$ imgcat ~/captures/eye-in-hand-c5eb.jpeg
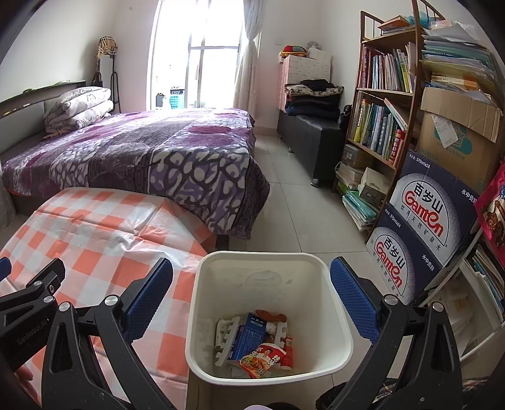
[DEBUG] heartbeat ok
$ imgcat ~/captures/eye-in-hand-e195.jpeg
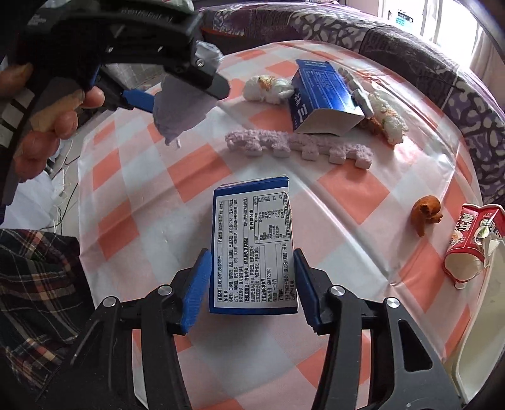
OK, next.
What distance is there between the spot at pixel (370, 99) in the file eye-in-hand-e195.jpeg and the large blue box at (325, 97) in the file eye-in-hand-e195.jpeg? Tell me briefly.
Just about 9.0 cm.
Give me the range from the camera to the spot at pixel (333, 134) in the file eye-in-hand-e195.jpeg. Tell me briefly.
19.3 cm from the camera.
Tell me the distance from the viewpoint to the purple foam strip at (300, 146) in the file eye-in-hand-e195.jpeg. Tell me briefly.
18.5 cm or so.
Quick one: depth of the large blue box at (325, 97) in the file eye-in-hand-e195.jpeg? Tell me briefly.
Close to 17.4 cm.
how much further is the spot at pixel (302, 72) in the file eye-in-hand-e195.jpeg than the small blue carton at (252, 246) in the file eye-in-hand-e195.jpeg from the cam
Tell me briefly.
My estimate is 8.7 cm.
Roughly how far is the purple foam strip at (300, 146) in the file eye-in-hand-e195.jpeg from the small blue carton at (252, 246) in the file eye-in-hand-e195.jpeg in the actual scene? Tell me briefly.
Best guess: 11.7 cm.
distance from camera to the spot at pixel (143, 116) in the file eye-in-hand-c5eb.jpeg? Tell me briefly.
It's 127.0 cm away.
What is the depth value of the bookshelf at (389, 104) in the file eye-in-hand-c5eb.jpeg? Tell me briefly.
It's roughly 61.8 cm from the lens.
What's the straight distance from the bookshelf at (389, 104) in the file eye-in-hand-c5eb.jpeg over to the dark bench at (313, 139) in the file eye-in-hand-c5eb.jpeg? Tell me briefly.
Straight line: 57.4 cm.
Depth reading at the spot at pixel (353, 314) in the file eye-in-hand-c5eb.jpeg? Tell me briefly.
7.4 cm.
